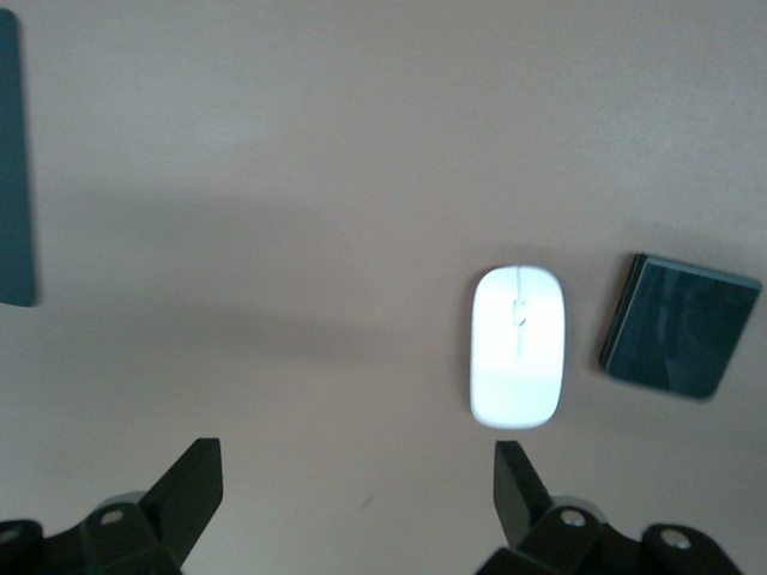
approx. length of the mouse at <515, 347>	4.3 inches
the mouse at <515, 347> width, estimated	2.3 inches
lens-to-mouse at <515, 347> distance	11.4 inches
